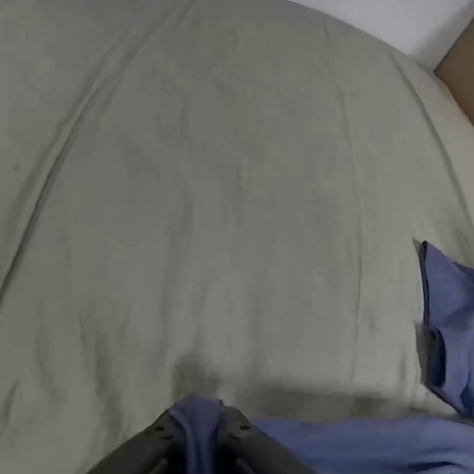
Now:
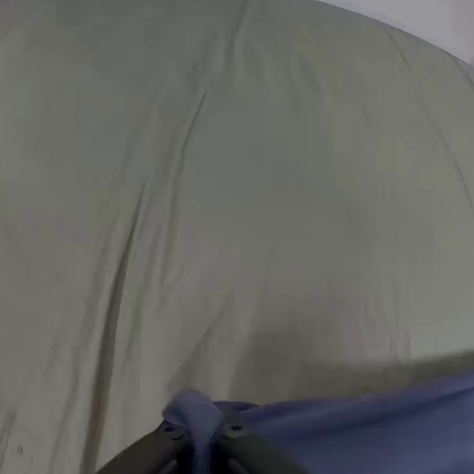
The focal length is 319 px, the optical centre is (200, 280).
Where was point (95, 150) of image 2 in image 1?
[92, 60]
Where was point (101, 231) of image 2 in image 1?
[93, 90]
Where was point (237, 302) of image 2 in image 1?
[164, 121]
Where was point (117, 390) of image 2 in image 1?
[92, 146]
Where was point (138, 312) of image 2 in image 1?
[109, 119]
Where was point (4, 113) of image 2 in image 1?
[32, 41]
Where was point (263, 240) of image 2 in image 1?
[184, 101]
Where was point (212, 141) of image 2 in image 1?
[162, 62]
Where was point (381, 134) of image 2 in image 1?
[280, 72]
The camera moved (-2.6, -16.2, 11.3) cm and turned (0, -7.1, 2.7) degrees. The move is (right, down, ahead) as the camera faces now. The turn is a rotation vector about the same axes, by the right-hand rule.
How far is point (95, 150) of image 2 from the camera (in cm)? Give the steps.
Match in image 1: (92, 60)
Lens distortion: too large to triangulate
Depth by eye ≈ 20.6 cm
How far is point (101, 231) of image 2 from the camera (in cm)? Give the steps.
Match in image 1: (93, 90)
Lens distortion: too large to triangulate
Depth by eye ≈ 17.7 cm
